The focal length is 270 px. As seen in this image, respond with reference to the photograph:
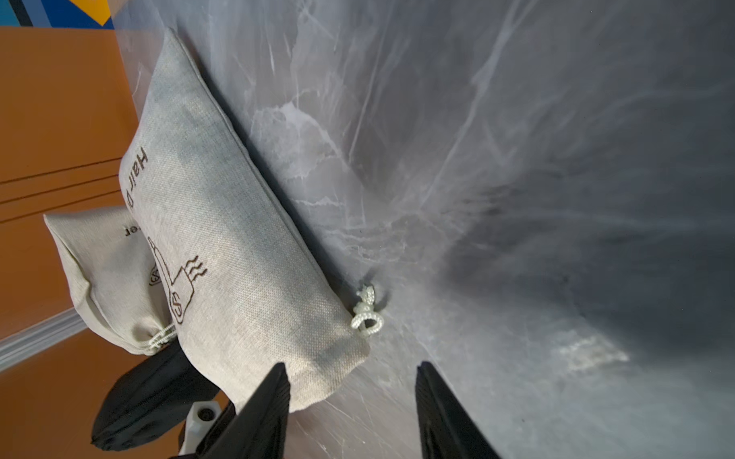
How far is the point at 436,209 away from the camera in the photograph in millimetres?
102

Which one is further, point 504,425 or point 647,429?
point 504,425

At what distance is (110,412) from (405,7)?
0.529 m

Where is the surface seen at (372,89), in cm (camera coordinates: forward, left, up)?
(10.0, -0.2, 4.9)

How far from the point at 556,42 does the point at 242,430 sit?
113 millimetres

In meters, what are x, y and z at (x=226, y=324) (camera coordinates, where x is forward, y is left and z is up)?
(0.156, 0.083, -0.052)

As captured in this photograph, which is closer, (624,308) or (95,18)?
(624,308)

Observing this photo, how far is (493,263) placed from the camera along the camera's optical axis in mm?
95

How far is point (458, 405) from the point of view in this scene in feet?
0.248

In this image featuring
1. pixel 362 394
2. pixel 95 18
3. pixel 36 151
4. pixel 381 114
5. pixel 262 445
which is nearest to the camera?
pixel 262 445

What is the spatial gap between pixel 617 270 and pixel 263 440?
9.9 centimetres

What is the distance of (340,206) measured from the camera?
0.140 metres

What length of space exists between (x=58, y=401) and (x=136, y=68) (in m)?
0.718

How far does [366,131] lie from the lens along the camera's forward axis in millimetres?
110

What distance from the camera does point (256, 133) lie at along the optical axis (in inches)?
6.65

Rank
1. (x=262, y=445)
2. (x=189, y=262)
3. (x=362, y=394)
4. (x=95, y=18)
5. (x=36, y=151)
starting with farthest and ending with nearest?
(x=36, y=151) → (x=95, y=18) → (x=362, y=394) → (x=189, y=262) → (x=262, y=445)

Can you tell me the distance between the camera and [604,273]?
75 millimetres

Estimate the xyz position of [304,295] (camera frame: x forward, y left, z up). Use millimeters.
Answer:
(147, 35, -33)

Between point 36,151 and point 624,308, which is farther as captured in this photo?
point 36,151

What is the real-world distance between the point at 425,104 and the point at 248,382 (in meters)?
0.177

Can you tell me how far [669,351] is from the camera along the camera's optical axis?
0.073 metres

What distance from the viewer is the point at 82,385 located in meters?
0.586

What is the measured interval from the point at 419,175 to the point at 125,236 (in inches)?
18.35
